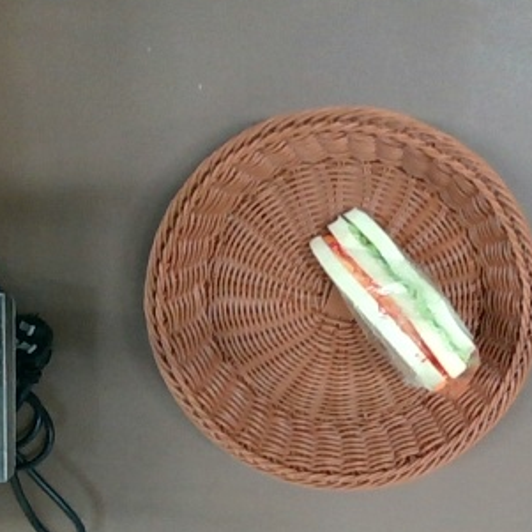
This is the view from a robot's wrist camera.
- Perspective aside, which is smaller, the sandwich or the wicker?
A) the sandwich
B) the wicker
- A) the sandwich
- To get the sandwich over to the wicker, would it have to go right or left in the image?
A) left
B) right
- A) left
